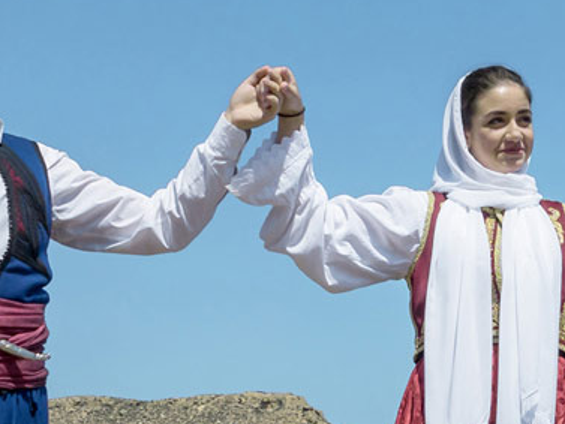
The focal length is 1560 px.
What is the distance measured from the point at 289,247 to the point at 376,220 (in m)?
0.25

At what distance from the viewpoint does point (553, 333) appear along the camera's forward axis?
3960 millimetres

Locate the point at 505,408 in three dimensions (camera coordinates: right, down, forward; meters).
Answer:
(0.55, 0.49, 3.83)

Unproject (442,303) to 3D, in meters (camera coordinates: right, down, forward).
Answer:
(0.41, 0.23, 3.95)

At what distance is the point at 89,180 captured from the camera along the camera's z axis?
405 centimetres

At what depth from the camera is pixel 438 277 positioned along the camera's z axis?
13.1ft

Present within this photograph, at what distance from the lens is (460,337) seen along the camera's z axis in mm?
3909

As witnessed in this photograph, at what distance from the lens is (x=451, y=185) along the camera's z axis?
4.20 m

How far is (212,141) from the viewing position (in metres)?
3.91

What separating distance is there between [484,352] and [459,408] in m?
0.17

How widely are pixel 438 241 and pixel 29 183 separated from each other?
1.03 metres

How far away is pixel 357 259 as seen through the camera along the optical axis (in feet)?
13.3

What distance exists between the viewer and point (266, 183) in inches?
155

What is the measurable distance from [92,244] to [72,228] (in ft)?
0.26

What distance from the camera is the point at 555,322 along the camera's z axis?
3.98m

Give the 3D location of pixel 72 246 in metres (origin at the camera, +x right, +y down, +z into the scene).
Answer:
(-0.53, 0.09, 4.08)

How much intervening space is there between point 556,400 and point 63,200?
134 centimetres

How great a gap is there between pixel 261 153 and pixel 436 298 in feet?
1.88
